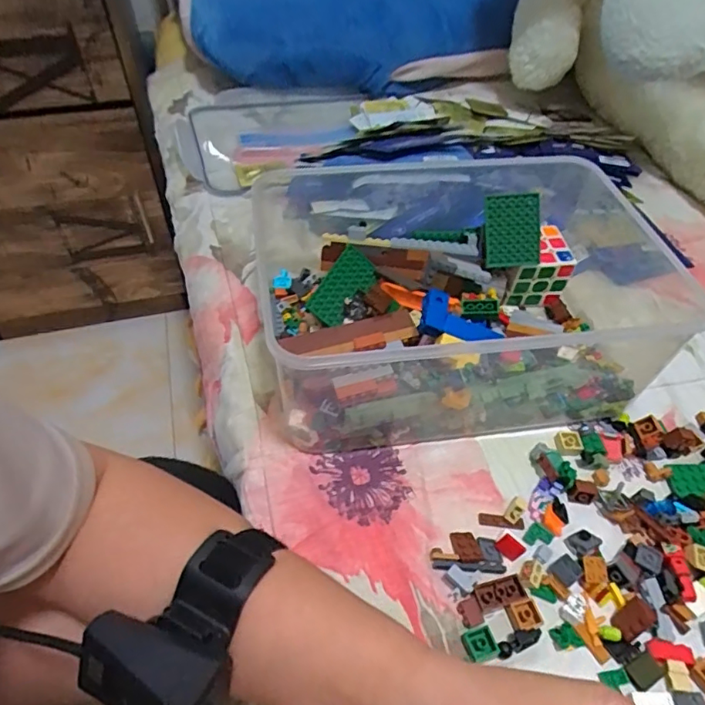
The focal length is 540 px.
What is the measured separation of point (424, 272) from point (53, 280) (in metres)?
0.842

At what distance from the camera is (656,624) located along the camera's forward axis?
329mm

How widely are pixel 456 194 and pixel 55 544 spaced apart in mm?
450

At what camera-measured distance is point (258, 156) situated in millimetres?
713

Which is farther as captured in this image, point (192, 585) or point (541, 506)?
point (541, 506)

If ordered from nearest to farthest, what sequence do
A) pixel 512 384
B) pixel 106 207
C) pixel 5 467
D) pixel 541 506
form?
pixel 5 467 < pixel 541 506 < pixel 512 384 < pixel 106 207

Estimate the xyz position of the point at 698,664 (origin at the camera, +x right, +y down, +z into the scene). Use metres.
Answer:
(0.205, 0.185, 0.318)

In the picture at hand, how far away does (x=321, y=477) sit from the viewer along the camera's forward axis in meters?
0.397

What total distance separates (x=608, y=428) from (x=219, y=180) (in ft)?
1.732

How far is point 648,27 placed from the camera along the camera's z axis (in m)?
0.556

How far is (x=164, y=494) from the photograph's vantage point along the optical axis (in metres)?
0.299

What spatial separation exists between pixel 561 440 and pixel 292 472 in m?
0.214

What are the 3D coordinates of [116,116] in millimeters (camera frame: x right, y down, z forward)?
(-370, -370, 839)

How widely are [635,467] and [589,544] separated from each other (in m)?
0.092

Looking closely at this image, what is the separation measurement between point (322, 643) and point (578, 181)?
0.437 m

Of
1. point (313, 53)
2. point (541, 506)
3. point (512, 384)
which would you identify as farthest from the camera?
point (313, 53)

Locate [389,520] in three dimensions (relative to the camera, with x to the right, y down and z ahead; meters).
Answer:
(0.026, 0.117, 0.374)

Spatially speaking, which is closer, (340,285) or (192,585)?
(192,585)

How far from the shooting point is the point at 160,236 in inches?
40.28

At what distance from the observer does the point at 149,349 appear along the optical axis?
3.715 feet

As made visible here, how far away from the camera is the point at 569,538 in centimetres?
36.9

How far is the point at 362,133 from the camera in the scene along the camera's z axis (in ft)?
2.316

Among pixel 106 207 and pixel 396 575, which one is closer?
pixel 396 575
